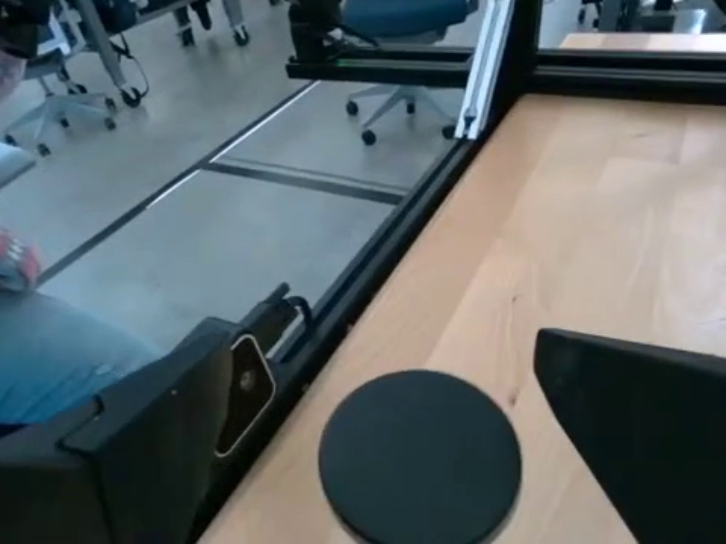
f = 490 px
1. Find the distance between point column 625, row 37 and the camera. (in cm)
57.3 cm
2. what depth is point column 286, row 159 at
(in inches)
83.1 in
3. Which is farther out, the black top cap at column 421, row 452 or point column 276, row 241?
Point column 276, row 241
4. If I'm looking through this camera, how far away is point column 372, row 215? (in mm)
1702 mm
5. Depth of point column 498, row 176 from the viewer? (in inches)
15.2 in
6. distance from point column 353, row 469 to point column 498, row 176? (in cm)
31.8 cm
